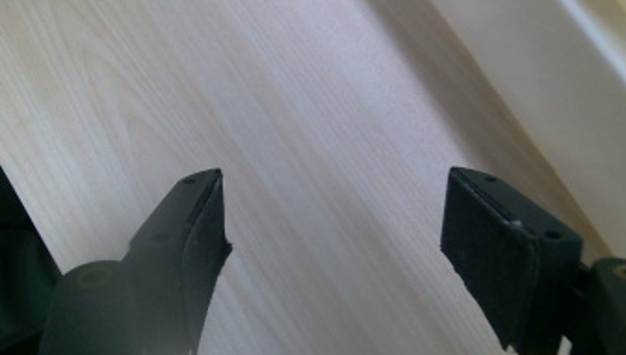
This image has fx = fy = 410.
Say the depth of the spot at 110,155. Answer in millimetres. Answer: Its depth is about 195 millimeters.
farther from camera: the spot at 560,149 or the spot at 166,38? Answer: The farther one is the spot at 166,38.
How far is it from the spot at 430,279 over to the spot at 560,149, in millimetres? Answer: About 73 millimeters, straight-line.
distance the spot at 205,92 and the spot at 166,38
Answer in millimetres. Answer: Around 35 millimeters.
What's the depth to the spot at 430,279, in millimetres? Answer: It's roughly 176 millimeters from the lens.
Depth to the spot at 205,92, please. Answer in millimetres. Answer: 191 millimeters.
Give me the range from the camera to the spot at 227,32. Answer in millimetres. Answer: I'd estimate 191 millimeters.
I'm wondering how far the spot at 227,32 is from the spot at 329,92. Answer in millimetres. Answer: 58 millimeters
